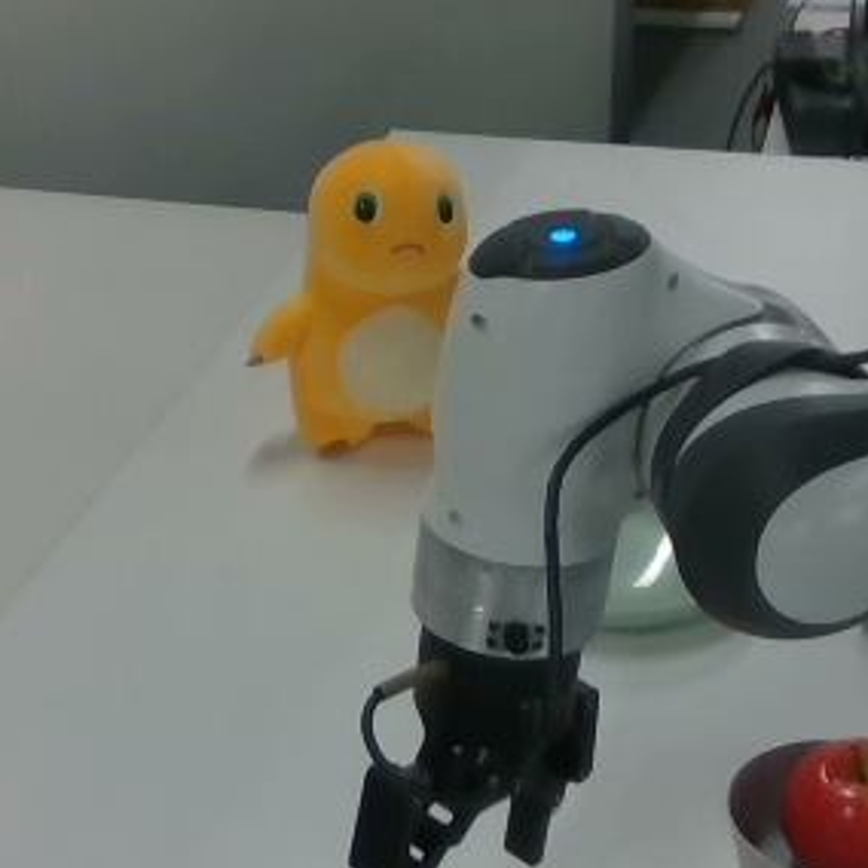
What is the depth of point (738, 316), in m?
0.759
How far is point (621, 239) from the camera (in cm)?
73.4
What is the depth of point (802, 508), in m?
0.681
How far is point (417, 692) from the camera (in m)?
0.858
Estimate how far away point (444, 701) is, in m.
0.838
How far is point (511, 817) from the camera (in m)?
0.955
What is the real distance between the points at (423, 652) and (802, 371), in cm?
21.5
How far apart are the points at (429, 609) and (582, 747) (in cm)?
15.5
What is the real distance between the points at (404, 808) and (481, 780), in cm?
4.9
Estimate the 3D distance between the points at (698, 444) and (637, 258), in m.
0.077
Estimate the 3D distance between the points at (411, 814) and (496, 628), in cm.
10.0
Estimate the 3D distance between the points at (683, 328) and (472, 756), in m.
0.221
